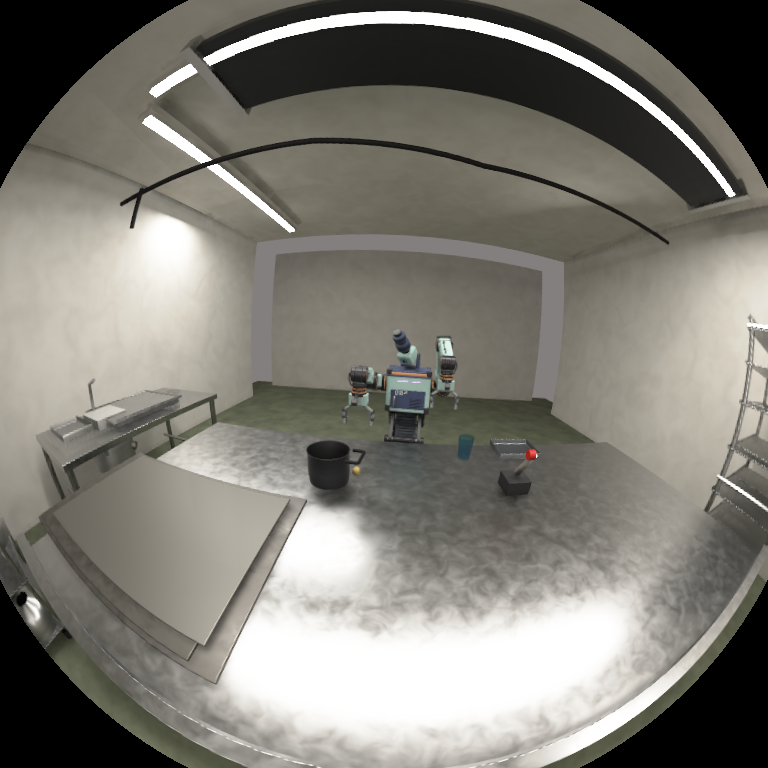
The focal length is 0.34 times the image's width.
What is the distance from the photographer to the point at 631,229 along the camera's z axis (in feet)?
6.642

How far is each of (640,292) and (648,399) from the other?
159.5 cm

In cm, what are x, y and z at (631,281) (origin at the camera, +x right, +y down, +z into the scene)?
(386.7, -160.1, 250.8)

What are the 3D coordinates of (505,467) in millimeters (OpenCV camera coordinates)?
(662, 455, 1260)

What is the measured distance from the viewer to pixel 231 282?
4099 mm

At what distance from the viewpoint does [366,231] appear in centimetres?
441.6

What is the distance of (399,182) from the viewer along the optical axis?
2.567 meters

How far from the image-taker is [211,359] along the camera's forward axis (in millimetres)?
3829

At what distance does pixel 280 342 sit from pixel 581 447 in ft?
21.369

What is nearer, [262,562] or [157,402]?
[262,562]

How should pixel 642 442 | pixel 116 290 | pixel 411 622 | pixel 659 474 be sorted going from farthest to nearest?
1. pixel 642 442
2. pixel 659 474
3. pixel 116 290
4. pixel 411 622

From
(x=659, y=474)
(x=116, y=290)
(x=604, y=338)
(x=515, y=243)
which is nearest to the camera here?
(x=116, y=290)

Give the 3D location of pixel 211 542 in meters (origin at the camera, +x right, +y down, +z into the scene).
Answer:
(-0.547, 0.502, 0.587)

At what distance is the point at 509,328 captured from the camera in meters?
5.894

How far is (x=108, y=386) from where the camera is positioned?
1.750 meters

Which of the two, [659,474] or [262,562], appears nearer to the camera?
[262,562]

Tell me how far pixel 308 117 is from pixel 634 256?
15.263ft

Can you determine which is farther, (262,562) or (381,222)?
(381,222)

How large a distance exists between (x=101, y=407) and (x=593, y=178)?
17.539ft

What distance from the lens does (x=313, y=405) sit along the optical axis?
16.583ft

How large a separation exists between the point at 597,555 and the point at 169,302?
4659 millimetres

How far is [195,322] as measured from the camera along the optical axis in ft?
10.813

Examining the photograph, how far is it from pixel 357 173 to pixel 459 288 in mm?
4022
